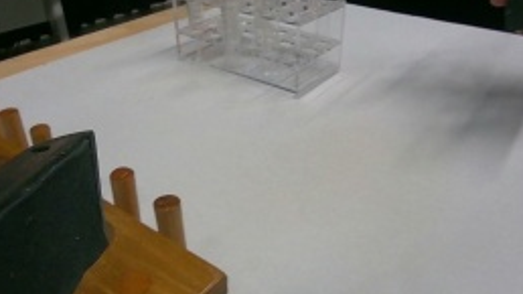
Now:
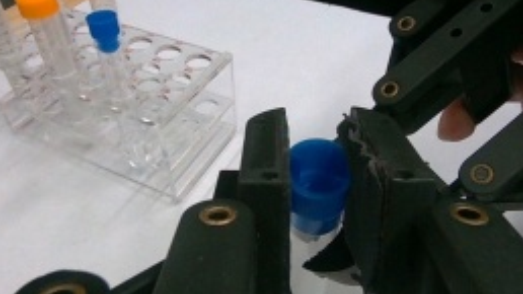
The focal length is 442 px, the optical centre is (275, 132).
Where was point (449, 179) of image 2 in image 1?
[507, 103]
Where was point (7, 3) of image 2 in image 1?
hidden
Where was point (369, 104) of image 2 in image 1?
[444, 65]
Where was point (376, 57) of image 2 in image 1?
[450, 43]
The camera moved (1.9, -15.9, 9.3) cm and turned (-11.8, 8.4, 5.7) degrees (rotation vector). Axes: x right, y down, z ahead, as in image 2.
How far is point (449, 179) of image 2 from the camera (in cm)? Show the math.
Same point in image 1: (507, 103)
Lens distortion: small
Without the rotation = (507, 103) rotated by (11.8, -8.4, -5.7) degrees = (429, -6)
Shift in y = -6 - 179 = -185 px
Pixels from centre = -6 - 132 = -138 px
Depth = (focal length × move down - pixels from centre × move ahead) / shift = (442 × (-15.9) - (-138) × 9.3) / (-185) = (-7027.8 - (-1283.4)) / (-185) = -5744.4 / (-185) = 31.1 cm
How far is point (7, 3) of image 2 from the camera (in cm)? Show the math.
Same point in image 1: hidden, so can't triangulate
Depth by eye ≈ 173.7 cm
